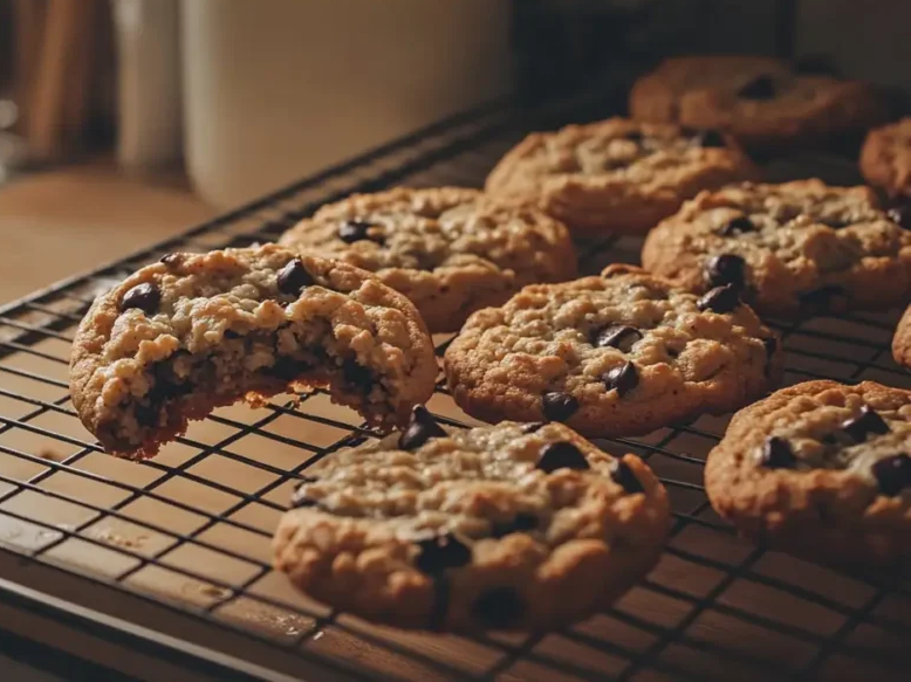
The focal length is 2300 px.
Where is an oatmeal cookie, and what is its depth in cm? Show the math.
Pixel: (472, 527)
Endpoints: (274, 537), (666, 519)
Size in pixels = sqrt((666 - 274)^2 + (537 - 519)^2) = 392 px
Actual size ≈ 8.3 cm
Distance = focal length * actual size / size in pixels = 2300 * 8.3 / 392 = 48.7 cm
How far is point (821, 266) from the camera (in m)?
0.596
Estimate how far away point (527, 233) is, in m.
0.618
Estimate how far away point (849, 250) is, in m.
0.599
